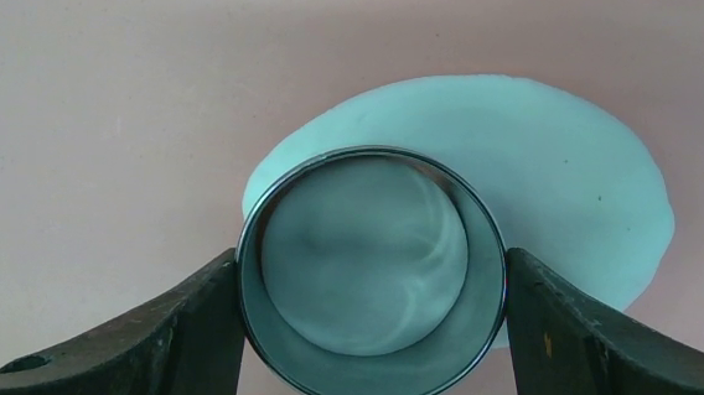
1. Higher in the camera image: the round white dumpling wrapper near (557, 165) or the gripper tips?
In the camera image, the round white dumpling wrapper near (557, 165) appears higher than the gripper tips.
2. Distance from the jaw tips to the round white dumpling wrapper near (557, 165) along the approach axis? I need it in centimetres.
2.5 cm in the pointing direction.
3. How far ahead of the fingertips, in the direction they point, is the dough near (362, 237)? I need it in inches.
Estimated 0.4 in.
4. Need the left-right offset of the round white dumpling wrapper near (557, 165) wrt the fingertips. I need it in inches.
My estimate is 2.0 in right.
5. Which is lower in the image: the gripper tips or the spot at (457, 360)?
In the image, the spot at (457, 360) appears lower than the gripper tips.
